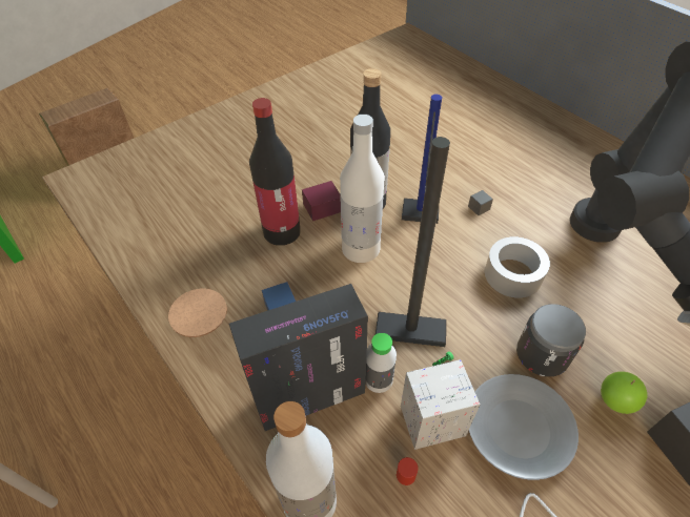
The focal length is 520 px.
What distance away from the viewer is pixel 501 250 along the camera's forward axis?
0.98m

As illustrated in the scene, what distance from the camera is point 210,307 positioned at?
3.105 feet

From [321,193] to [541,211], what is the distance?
0.46m

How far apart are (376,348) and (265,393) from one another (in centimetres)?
16.8

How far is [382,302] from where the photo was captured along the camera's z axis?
3.129 feet

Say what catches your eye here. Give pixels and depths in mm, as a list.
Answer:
- bottle [362, 197]: 879 mm
- cube [480, 203]: 1067 mm

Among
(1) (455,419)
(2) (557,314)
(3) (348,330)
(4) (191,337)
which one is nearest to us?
(3) (348,330)

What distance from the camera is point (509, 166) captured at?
1.19m

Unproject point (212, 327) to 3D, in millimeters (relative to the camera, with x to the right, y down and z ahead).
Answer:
(-232, 122, 919)

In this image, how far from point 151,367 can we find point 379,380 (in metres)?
1.20

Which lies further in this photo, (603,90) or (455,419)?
(603,90)

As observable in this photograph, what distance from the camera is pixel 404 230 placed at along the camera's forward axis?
1067mm

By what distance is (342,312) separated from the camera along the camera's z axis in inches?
26.32

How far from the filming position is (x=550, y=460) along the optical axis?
754mm

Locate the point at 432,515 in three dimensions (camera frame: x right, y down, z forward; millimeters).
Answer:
(123, 360, 720)

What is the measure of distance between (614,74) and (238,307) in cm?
98.0

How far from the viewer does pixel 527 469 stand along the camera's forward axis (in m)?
0.74

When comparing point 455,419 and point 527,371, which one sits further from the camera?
point 527,371
